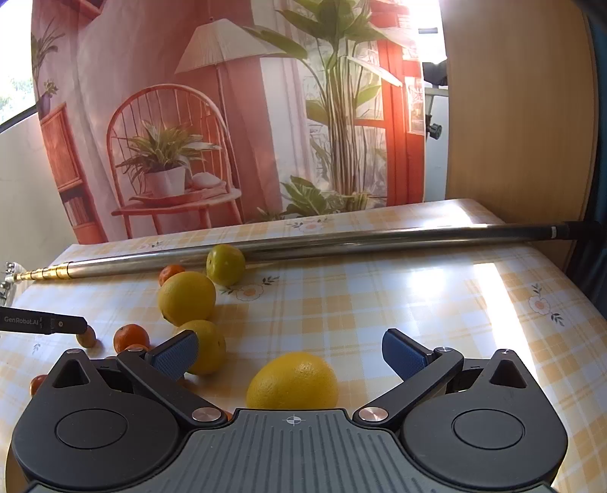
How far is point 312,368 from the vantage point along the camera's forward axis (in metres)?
0.164

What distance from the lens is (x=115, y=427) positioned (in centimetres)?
4.6

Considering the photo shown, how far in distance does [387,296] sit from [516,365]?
21.1 cm

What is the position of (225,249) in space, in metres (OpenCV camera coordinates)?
(-0.072, -0.018, 0.315)

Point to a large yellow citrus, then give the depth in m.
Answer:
[293, 381], 0.155 m

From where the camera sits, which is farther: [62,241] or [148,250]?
[62,241]

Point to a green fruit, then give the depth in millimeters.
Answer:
(225, 264), 307 millimeters

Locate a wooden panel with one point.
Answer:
(520, 113)

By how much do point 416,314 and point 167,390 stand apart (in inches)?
9.37

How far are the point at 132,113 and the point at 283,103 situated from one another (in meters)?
0.429

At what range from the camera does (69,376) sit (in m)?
0.066

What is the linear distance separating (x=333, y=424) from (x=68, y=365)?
0.273ft

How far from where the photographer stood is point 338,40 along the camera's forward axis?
49.5cm

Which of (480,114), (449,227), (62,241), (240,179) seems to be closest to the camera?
(449,227)

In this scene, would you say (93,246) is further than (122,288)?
Yes

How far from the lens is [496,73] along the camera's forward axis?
310 mm

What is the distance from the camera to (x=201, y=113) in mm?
629

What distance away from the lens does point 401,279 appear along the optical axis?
293 millimetres

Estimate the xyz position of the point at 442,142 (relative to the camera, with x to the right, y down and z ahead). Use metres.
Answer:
(0.492, -0.399, 0.763)

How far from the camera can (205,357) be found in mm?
205
